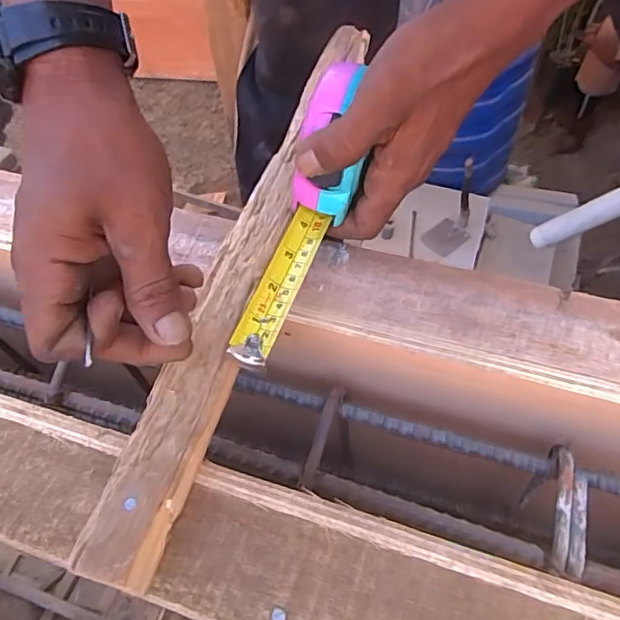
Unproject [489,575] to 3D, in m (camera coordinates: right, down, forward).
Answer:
(0.083, 0.123, 0.258)

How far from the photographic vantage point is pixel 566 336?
12.73 inches

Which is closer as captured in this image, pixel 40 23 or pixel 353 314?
pixel 40 23

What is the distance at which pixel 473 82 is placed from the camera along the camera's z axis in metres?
0.292

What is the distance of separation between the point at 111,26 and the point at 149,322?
13.0 cm

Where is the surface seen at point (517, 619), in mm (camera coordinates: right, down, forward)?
(93, 139, 248)

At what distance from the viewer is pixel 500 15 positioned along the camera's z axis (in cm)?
26.5

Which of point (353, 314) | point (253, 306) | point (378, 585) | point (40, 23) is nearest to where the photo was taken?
point (40, 23)

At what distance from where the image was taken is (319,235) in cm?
33.5

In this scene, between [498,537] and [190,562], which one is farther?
[498,537]

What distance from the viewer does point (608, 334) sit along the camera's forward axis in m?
0.322

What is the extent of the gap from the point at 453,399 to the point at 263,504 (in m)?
0.148

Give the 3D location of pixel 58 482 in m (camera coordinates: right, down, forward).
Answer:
(-0.133, 0.091, 0.293)

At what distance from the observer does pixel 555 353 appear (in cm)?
31.8

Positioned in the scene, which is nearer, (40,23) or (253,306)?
(40,23)

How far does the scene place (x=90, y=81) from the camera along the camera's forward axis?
232 mm

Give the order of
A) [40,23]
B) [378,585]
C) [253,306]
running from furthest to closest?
1. [253,306]
2. [378,585]
3. [40,23]

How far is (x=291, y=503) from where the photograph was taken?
280 millimetres

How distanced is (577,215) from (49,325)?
2.261 metres

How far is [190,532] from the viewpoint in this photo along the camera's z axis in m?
0.276

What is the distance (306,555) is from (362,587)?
0.030 metres

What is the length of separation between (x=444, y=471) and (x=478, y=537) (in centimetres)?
17.3

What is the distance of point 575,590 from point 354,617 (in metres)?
0.101
